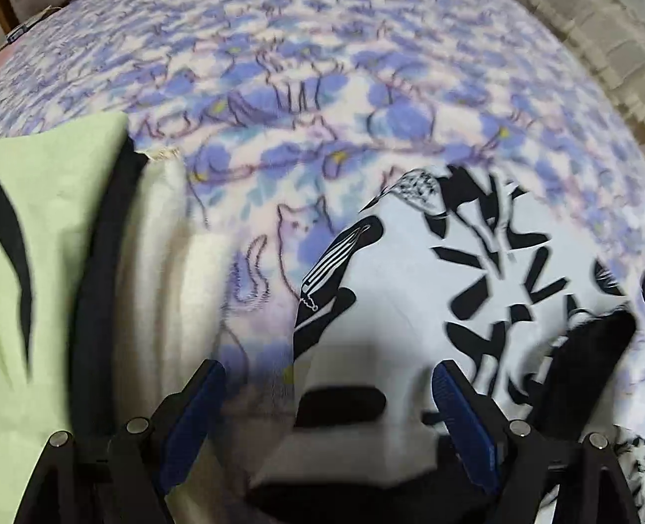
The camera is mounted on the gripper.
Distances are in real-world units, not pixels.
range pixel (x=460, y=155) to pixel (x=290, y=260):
17 centimeters
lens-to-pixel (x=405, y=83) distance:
27 centimeters
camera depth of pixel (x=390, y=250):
13 centimeters
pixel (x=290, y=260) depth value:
19 centimeters
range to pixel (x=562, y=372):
14 centimeters
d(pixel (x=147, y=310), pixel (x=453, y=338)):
14 centimeters
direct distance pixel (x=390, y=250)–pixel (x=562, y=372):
14 centimeters
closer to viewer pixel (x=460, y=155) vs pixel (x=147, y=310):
Pixel (x=147, y=310)
